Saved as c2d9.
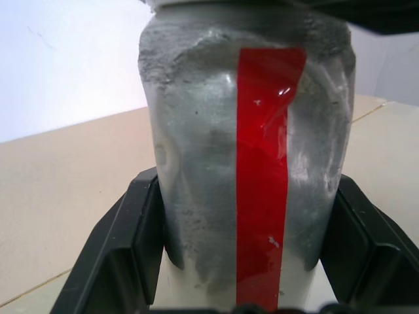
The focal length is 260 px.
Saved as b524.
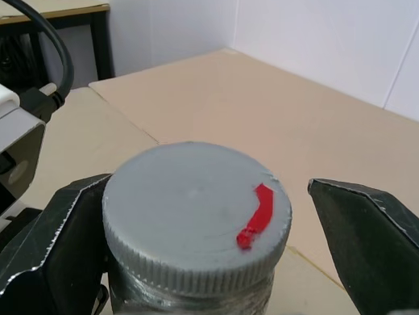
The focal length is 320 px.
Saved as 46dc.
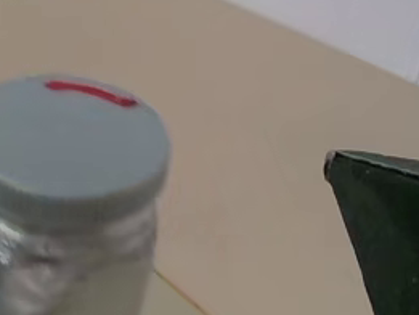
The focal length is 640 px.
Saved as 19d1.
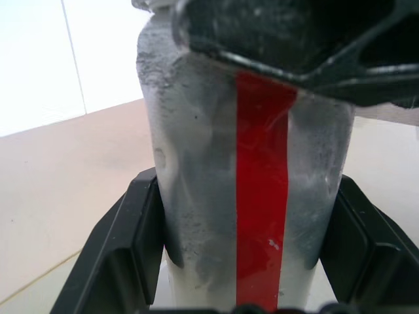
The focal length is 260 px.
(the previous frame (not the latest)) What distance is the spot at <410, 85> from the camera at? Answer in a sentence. From the lens, the spot at <410, 85> is about 69.6 cm away.
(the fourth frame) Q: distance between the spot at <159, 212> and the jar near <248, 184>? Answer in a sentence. Between the spot at <159, 212> and the jar near <248, 184>, the distance is 3.1 cm.
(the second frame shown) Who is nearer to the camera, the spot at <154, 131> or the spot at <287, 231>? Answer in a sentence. Comparing the spot at <154, 131> and the spot at <287, 231>, the smaller distance from the camera belongs to the spot at <287, 231>.
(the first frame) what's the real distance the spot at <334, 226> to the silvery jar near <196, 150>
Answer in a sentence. distance from the spot at <334, 226> to the silvery jar near <196, 150> is roughly 4.5 cm
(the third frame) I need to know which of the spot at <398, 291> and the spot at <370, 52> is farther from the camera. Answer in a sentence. Of the pair the spot at <398, 291> and the spot at <370, 52>, the one farther out is the spot at <370, 52>.
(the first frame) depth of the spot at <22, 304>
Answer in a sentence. The estimated depth of the spot at <22, 304> from the camera is 20.4 cm.
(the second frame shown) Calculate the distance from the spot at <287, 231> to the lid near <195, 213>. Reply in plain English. Straight-line distance, the spot at <287, 231> to the lid near <195, 213>: 2.3 cm.
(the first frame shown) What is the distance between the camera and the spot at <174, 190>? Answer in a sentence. The z-distance from the camera to the spot at <174, 190> is 6.4 cm.
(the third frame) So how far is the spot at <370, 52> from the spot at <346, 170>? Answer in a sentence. The distance from the spot at <370, 52> to the spot at <346, 170> is 62.7 cm.
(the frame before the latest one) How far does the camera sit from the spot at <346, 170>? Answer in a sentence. The z-distance from the camera to the spot at <346, 170> is 10.4 cm.
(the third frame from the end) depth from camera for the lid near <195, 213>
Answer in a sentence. By my estimate, the lid near <195, 213> is 7.0 cm from the camera.
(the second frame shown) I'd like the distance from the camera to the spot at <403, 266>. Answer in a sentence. In camera coordinates, the spot at <403, 266> has a depth of 6.6 cm.
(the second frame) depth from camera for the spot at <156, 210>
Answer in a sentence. Looking through the camera, the spot at <156, 210> is about 7.0 cm away.
